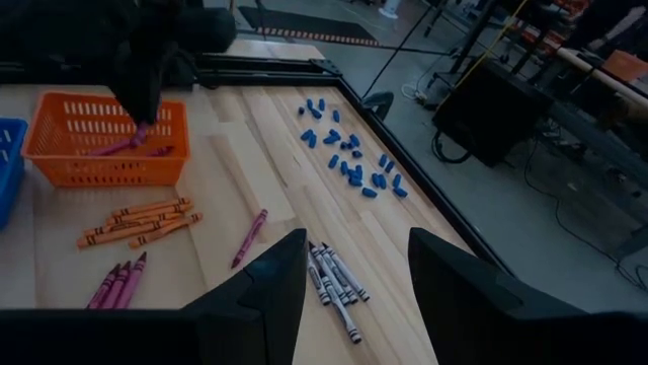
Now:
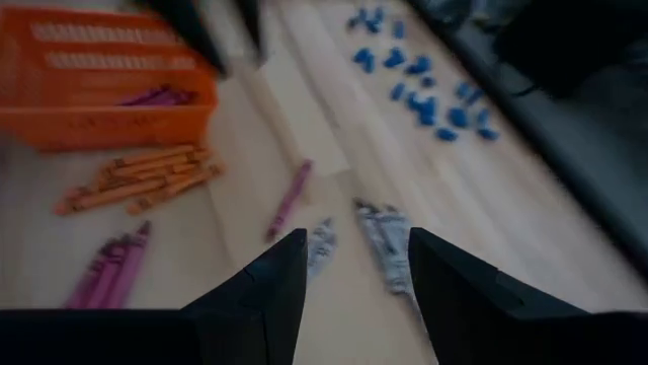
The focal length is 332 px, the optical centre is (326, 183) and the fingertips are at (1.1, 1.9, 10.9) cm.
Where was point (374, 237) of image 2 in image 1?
[311, 265]
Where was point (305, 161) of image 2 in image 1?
[262, 211]
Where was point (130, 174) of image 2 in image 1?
[133, 220]
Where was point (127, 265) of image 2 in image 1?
[129, 282]
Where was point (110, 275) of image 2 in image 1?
[118, 289]
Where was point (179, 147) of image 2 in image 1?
[165, 195]
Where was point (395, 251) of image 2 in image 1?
[326, 275]
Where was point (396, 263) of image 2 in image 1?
[326, 282]
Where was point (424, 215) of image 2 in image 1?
[351, 250]
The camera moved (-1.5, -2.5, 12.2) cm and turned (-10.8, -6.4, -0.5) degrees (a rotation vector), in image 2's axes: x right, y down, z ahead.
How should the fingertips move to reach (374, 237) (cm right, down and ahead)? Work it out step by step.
In image 1: (311, 265)
Lens distortion: small
With the camera's turn undone = (311, 265) rotated by (10.8, 6.4, 0.5) degrees = (348, 201)
Disparity in y = 201 - 237 = -36 px
Pixels from centre = 201 - 183 = 18 px
Depth = (focal length · move down - pixels from centre · move ahead) / disparity = (332 · (-2.5) - 18 · 12.2) / (-36) = (-830 - 219.6) / (-36) = -1049.6 / (-36) = 29.2 cm
Right of the camera = (x - centre x) · depth / focal length = (374 - 326) · 29.2 / 332 = 4.2 cm
Down from the camera = (y - centre y) · depth / focal length = (237 - 183) · 29.2 / 332 = 4.7 cm
From the fingertips = (right, down, depth) - fingertips = (4.2, 4.7, 29.2) - (1.1, 1.9, 10.9) = (3.1, 2.8, 18.3) cm
Between the fingers? no
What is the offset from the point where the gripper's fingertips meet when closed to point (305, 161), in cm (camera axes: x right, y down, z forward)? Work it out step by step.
In image 1: (262, 211)
Lens distortion: small
With the camera's turn undone = (262, 211) rotated by (10.8, 6.4, 0.5) degrees = (300, 148)
Disparity in y = 148 - 161 = -13 px
Pixels from centre = 148 - 183 = -35 px
Depth = (focal length · move down - pixels from centre · move ahead) / disparity = (332 · (-2.5) - (-35) · 12.2) / (-13) = (-830 - (-427)) / (-13) = -403 / (-13) = 31.0 cm
Right of the camera = (x - centre x) · depth / focal length = (305 - 326) · 31.0 / 332 = -2.0 cm
Down from the camera = (y - centre y) · depth / focal length = (161 - 183) · 31.0 / 332 = -2.1 cm
From the fingertips = (right, down, depth) - fingertips = (-2.0, -2.1, 31.0) - (1.1, 1.9, 10.9) = (-3.1, -4.0, 20.1) cm
Between the fingers? no
